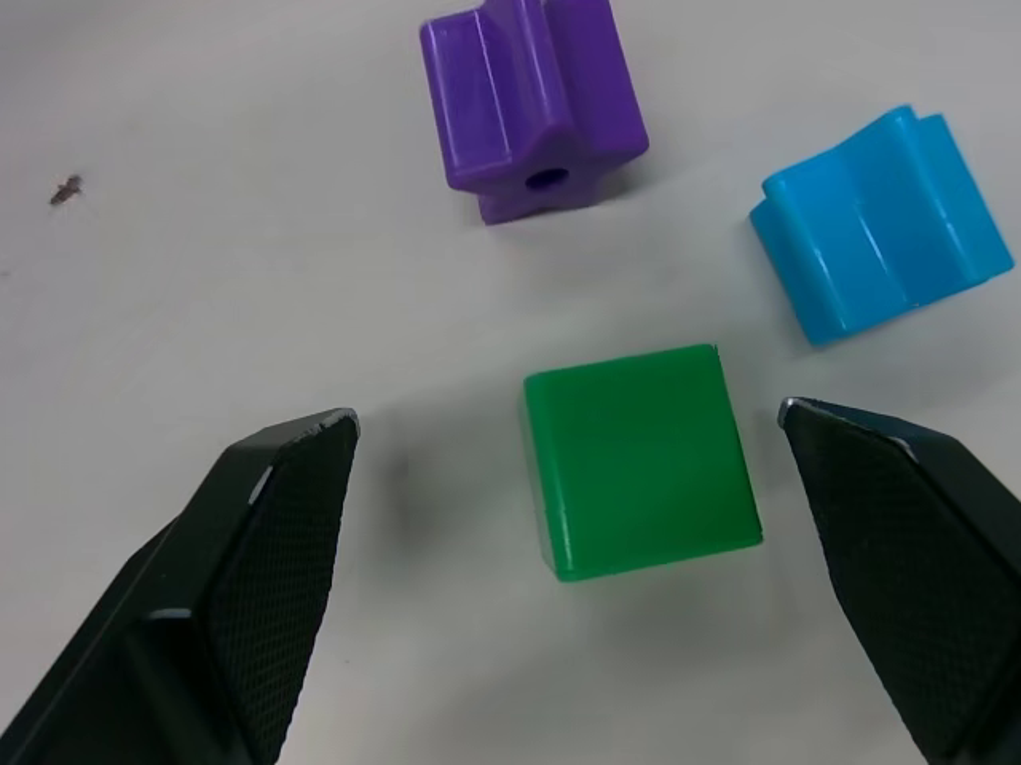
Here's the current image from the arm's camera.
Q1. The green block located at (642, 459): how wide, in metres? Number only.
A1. 0.031

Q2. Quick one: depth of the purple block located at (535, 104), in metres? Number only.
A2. 0.090

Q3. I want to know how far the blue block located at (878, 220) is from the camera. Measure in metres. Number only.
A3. 0.100

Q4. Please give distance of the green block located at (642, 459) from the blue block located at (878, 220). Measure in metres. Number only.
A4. 0.056

